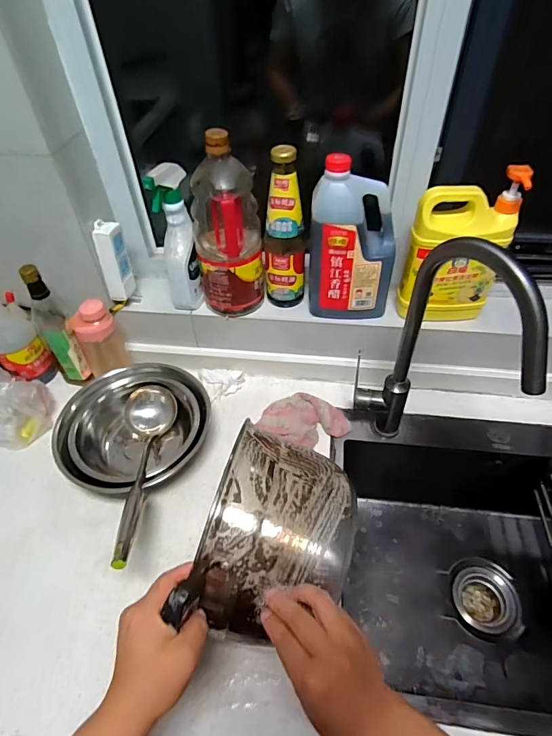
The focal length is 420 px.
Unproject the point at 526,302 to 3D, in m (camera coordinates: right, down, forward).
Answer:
(0.245, -0.064, 0.412)

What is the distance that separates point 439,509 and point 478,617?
0.195 metres

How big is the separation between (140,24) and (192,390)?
6.331ft

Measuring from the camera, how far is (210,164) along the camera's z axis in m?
0.612

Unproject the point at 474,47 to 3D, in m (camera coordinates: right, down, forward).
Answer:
(0.278, -0.449, 0.590)

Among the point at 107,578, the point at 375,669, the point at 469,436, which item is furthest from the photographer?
the point at 469,436

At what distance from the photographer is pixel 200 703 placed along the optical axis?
50.8cm

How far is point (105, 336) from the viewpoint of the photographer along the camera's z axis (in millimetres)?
729

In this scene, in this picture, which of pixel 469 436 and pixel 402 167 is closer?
pixel 402 167

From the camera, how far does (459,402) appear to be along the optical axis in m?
0.785

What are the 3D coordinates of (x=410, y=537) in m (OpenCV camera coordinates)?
(0.267, 0.336, 0.834)

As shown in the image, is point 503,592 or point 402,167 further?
point 503,592

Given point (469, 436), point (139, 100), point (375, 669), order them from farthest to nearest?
1. point (139, 100)
2. point (469, 436)
3. point (375, 669)

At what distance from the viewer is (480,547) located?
834mm

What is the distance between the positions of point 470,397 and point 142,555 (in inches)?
24.78

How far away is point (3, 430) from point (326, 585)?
629mm

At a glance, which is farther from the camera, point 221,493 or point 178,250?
point 178,250

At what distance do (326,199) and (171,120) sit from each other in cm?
182.4

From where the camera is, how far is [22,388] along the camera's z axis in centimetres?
72.6

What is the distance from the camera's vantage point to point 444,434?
2.506 ft

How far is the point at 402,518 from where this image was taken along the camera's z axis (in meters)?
0.853

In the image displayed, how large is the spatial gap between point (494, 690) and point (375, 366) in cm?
55.2

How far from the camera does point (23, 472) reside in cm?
71.3
